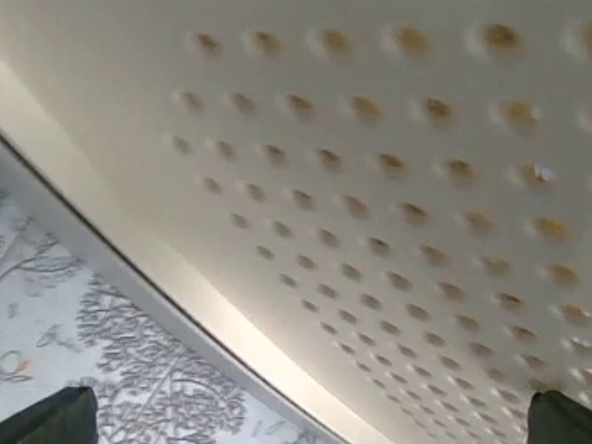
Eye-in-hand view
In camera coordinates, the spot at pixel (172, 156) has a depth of 14 centimetres.
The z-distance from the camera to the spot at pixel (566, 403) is 13 centimetres.
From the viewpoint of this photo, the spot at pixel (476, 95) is 9 centimetres away.
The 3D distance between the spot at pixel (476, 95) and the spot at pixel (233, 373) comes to 16 centimetres.
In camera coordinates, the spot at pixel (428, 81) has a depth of 10 centimetres.
